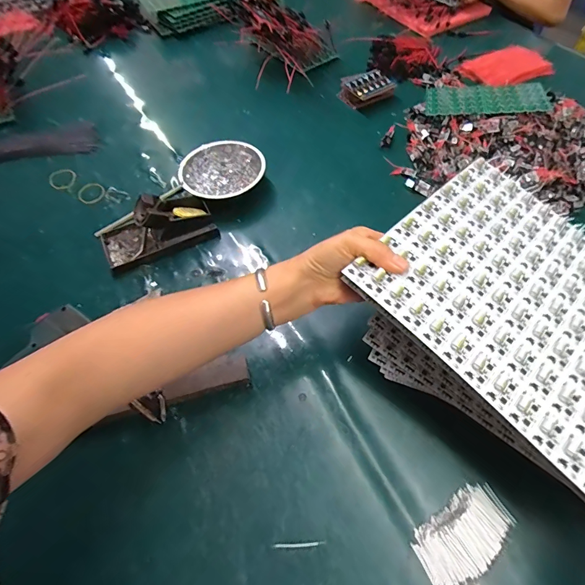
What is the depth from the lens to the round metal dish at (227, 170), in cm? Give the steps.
Edge pixels: (177, 170), (265, 170)
True size across the line of sight ≈ 13.8 cm
Apparent size = 265 − 177 = 88 px
Focal length ≈ 380 px
Distance from the camera = focal length × true size / apparent size = 380 × 13.8 / 88 = 59.6 cm
